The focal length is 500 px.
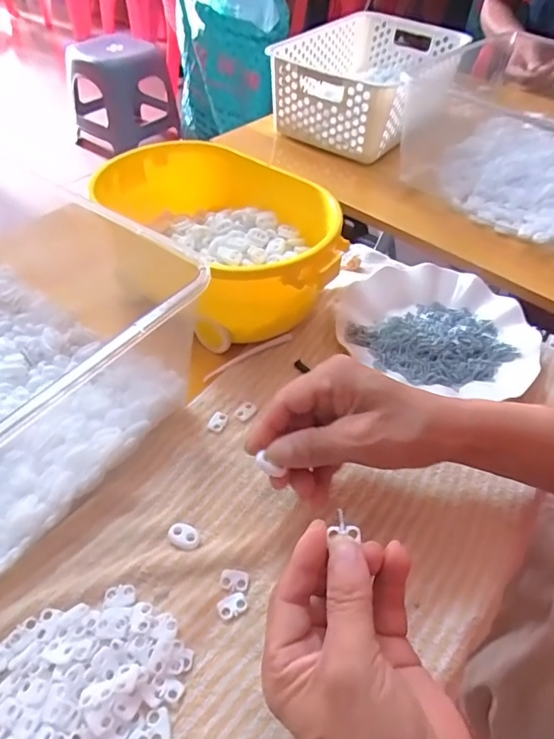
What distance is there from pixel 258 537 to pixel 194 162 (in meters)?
0.38

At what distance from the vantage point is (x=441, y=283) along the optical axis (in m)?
0.53

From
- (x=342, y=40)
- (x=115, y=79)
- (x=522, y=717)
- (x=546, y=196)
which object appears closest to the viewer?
(x=522, y=717)

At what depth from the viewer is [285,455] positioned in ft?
1.05

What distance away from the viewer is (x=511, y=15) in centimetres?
122.4

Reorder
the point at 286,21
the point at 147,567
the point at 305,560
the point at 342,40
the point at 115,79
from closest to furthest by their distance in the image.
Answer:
the point at 305,560
the point at 147,567
the point at 342,40
the point at 286,21
the point at 115,79

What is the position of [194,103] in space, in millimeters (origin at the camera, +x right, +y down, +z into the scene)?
(-222, -713, 1353)

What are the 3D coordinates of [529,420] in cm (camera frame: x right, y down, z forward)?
(16.0, 3.2, 32.1)

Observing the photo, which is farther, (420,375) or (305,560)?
(420,375)

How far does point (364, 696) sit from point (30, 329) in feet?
1.26

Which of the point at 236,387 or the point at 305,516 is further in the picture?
the point at 236,387

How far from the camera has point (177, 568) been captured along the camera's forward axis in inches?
12.98

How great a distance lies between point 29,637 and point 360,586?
0.20 metres

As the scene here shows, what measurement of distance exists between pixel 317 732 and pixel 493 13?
151.4cm

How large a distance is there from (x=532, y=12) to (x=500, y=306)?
42.91 inches

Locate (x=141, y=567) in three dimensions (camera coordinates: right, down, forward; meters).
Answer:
(-0.089, 0.130, 0.330)

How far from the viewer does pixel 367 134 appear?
0.69 metres

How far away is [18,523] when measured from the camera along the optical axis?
329 mm

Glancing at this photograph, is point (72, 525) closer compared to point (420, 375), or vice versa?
point (72, 525)

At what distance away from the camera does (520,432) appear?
1.049 feet

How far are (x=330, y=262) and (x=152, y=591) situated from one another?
276 millimetres

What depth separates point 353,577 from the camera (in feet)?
0.81

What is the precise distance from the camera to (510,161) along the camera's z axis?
0.71 meters
